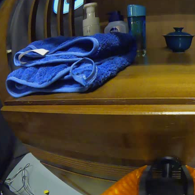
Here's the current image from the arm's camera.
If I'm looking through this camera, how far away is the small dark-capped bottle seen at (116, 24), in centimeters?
31.6
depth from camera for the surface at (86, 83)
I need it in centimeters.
14.1
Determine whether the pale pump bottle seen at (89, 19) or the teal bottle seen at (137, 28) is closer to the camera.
teal bottle
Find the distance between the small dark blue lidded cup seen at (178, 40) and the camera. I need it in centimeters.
25.8
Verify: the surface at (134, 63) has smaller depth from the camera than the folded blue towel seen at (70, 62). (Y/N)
N
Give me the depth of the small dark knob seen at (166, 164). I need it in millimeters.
102
